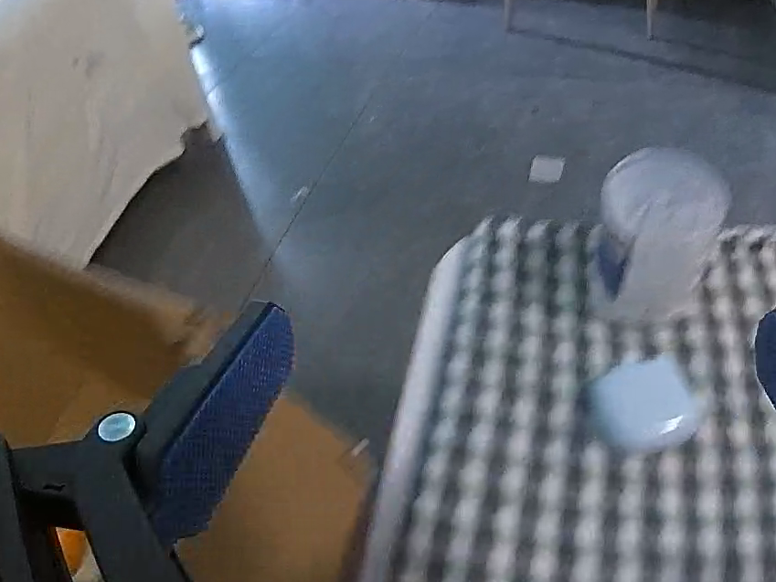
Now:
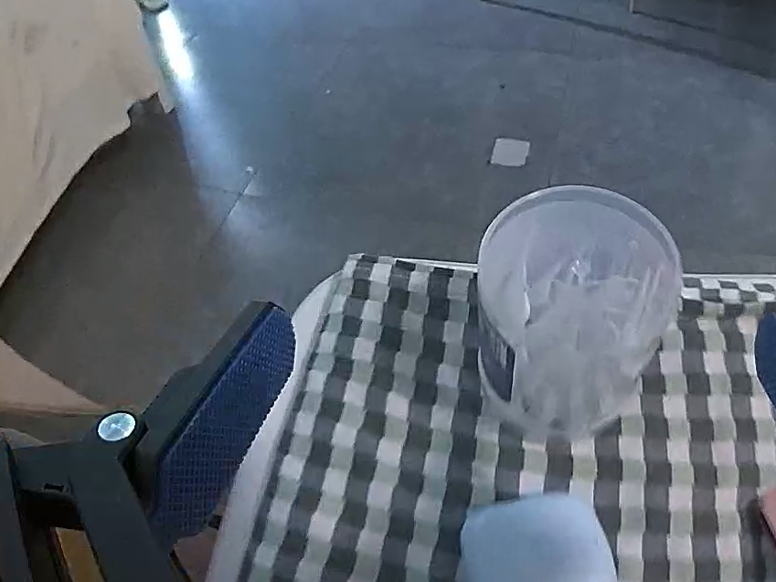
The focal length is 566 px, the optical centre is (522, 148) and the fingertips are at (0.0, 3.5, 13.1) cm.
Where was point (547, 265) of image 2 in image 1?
[638, 205]
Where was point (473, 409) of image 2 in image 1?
[586, 317]
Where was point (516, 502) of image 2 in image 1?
[625, 367]
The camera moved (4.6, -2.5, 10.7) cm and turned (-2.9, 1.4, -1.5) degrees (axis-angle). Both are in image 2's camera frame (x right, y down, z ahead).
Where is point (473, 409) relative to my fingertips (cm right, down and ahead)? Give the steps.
In image 1: (586, 317)
Lens distortion: too large to triangulate
Depth by eye ≈ 20.8 cm
Right of the camera ≈ -1.9 cm
Down from the camera ≈ 10.4 cm
Offset = (right, down, depth) - fingertips = (-1.9, 10.4, 20.8) - (0.0, 3.5, 13.1) = (-1.9, 6.9, 7.7) cm
Would closing now pinch that exact spot? no
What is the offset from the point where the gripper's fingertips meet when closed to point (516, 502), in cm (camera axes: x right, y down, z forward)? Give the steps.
In image 1: (625, 367)
Lens distortion: too large to triangulate
Depth by eye ≈ 16.8 cm
Right of the camera ≈ -0.2 cm
Down from the camera ≈ 12.2 cm
Offset = (right, down, depth) - fingertips = (-0.2, 12.2, 16.8) - (0.0, 3.5, 13.1) = (-0.2, 8.7, 3.7) cm
Would closing now pinch that exact spot? no
